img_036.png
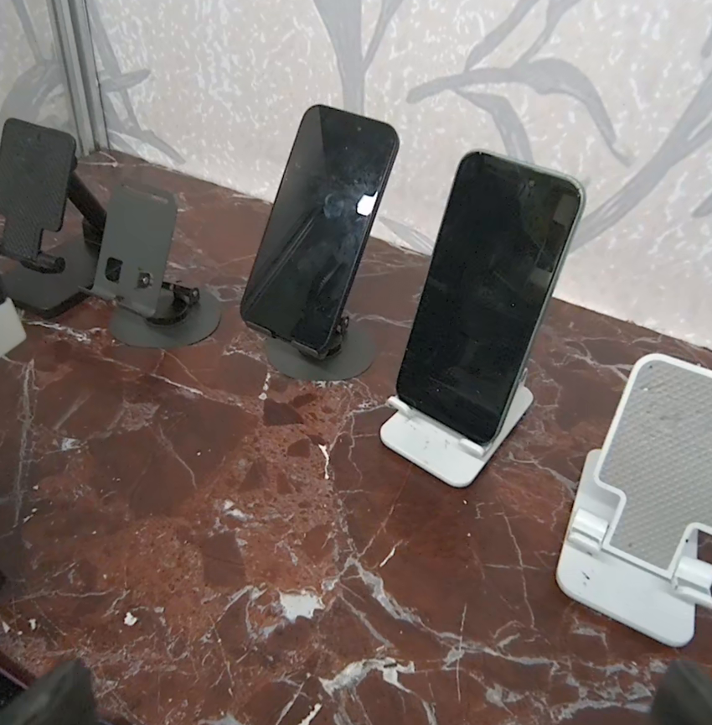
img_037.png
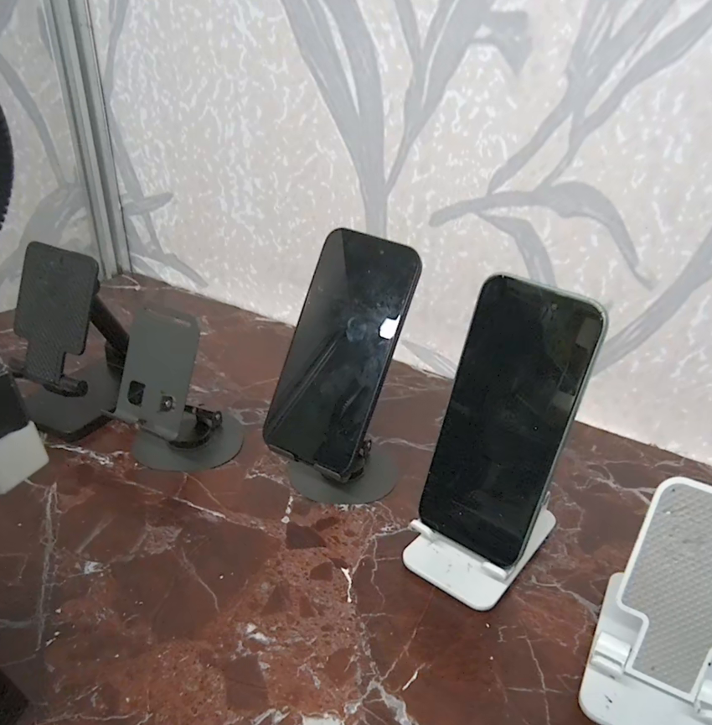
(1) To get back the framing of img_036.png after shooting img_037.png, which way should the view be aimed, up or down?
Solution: Down.
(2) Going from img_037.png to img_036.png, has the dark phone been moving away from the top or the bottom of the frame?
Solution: The bottom.
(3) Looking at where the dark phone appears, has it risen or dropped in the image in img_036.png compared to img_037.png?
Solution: Risen.
